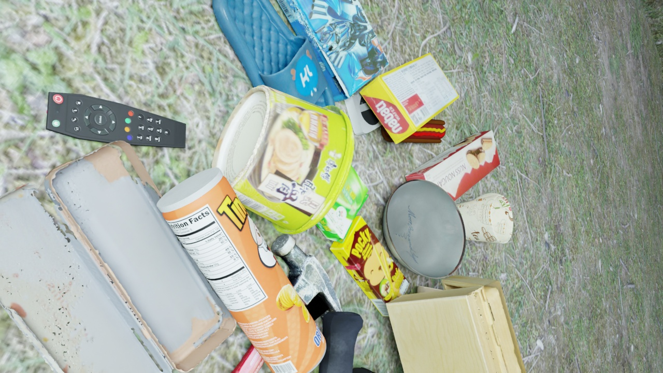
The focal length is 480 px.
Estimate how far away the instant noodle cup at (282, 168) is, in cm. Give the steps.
Edges: (338, 107), (281, 233)
True size: about 14.2 cm
Size in the image = sqrt((338 - 281)^2 + (233 - 107)^2) = 138 px
Depth = focal length * true size / size in the image = 480 * 14.2 / 138 = 49.4 cm
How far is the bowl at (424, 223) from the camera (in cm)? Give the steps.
Edges: (423, 180), (424, 276)
True size: about 14.4 cm
Size in the image = sqrt((424 - 423)^2 + (276 - 180)^2) = 96 px
Depth = focal length * true size / size in the image = 480 * 14.4 / 96 = 72.0 cm
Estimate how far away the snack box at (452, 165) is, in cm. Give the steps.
Edges: (407, 181), (491, 130)
True size: about 17.6 cm
Size in the image = sqrt((491 - 407)^2 + (181 - 130)^2) = 98 px
Depth = focal length * true size / size in the image = 480 * 17.6 / 98 = 86.2 cm
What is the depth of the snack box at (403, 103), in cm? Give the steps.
Edges: (376, 117), (443, 72)
True size: about 12.3 cm
Size in the image = sqrt((443 - 376)^2 + (117 - 72)^2) = 81 px
Depth = focal length * true size / size in the image = 480 * 12.3 / 81 = 72.9 cm
